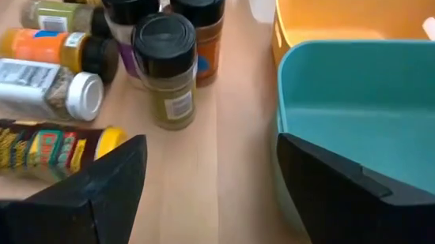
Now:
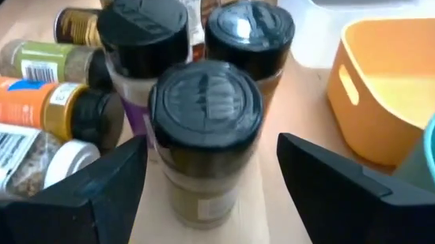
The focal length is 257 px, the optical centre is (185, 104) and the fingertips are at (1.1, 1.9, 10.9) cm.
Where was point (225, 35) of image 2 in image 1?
out of view
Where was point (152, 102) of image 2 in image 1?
[133, 37]
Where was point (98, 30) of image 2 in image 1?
out of view
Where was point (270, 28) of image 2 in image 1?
out of view
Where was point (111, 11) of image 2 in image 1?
out of view
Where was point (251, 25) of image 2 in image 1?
out of view
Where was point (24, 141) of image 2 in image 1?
[50, 72]
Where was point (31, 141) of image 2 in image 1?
[55, 72]
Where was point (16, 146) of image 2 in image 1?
[45, 75]
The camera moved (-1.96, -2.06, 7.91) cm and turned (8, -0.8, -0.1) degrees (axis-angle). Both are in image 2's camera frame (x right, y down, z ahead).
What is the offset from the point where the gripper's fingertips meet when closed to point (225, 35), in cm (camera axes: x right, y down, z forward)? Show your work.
Match in image 1: out of view, so can't triangulate
Estimated depth ≈ 12.1 cm
Right of the camera = (x - centre x) × depth / focal length = (225 - 185) × 12.1 / 257 = 1.9 cm
Down from the camera = (y - centre y) × depth / focal length = (35 - 104) × 12.1 / 257 = -3.2 cm
Offset = (right, down, depth) - fingertips = (1.9, -3.2, 12.1) - (1.1, 1.9, 10.9) = (0.8, -5.1, 1.2) cm
Between the fingers? no
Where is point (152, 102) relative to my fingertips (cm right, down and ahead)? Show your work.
Match in image 1: (133, 37)
Lens distortion: small
With the camera's turn undone = (133, 37) rotated by (-8, 0.8, 0.1) degrees = (138, 74)
Disparity in y = 74 - 102 = -28 px
Pixels from centre = 74 - 104 = -30 px
Depth = (focal length × move down - pixels from centre × move ahead) / disparity = (257 × (-2.06) - (-30) × 7.91) / (-28) = (-529.42 - (-237.3)) / (-28) = -292.12 / (-28) = 10.4 cm
Right of the camera = (x - centre x) × depth / focal length = (152 - 185) × 10.4 / 257 = -1.3 cm
Down from the camera = (y - centre y) × depth / focal length = (102 - 104) × 10.4 / 257 = -0.1 cm
Offset = (right, down, depth) - fingertips = (-1.3, -0.1, 10.4) - (1.1, 1.9, 10.9) = (-2.4, -2.0, -0.5) cm
Between the fingers? no
